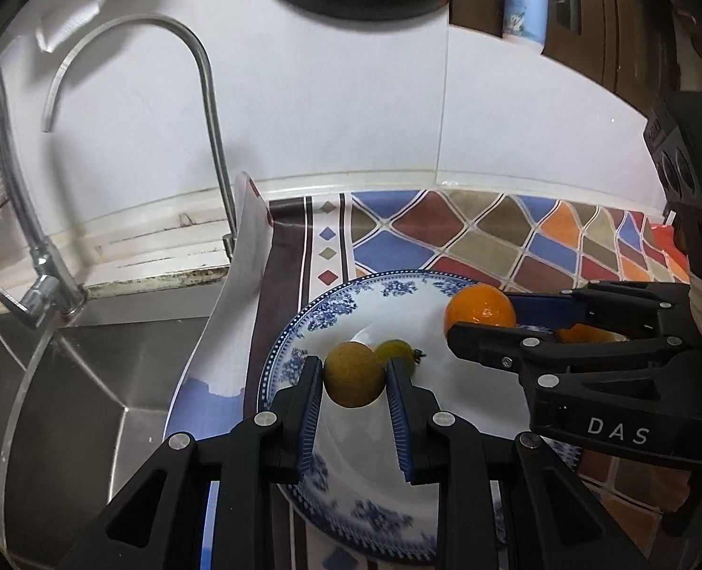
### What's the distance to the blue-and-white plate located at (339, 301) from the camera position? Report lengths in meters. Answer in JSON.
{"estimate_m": 0.227}

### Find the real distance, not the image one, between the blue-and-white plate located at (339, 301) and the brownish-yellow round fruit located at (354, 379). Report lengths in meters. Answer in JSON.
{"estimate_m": 0.116}

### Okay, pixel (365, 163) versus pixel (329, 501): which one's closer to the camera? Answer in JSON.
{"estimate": "pixel (329, 501)"}

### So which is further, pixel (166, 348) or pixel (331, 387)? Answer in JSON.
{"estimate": "pixel (166, 348)"}

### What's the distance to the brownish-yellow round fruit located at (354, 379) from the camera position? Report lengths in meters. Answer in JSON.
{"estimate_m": 0.114}

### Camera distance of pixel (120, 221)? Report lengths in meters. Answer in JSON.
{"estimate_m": 0.292}

